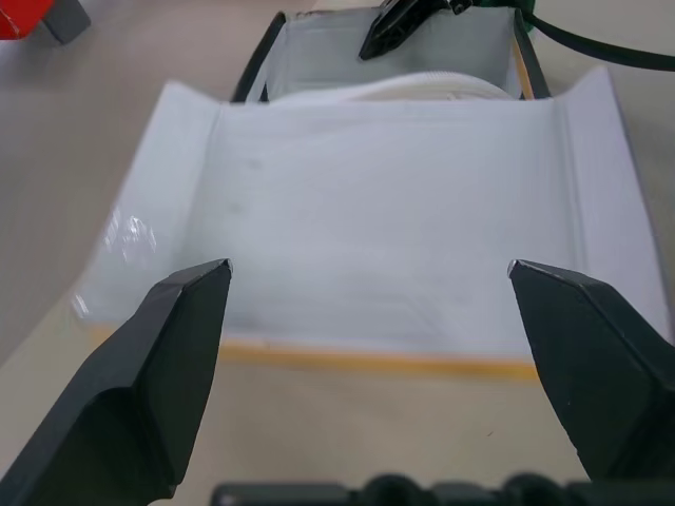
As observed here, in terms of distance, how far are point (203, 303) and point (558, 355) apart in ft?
0.231

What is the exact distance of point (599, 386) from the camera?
0.069 m

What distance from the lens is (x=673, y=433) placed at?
0.203ft

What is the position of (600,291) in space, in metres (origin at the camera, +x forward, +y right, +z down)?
(0.075, 0.048, 0.007)

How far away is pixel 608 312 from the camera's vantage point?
70 mm

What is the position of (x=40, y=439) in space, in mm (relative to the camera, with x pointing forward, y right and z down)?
(54, -39, 24)

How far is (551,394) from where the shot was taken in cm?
8.2

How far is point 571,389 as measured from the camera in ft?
0.249

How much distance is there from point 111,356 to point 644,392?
7.9 centimetres

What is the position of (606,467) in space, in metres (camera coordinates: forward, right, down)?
(0.067, 0.044, 0.035)

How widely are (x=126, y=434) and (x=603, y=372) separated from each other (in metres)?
0.076

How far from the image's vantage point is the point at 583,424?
0.237 feet

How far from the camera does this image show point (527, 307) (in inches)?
3.63

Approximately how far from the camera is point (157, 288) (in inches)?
3.05

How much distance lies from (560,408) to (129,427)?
0.075 metres

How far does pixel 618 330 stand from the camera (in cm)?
6.6

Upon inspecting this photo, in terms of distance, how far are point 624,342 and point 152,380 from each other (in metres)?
0.073

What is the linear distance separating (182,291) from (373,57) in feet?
0.996
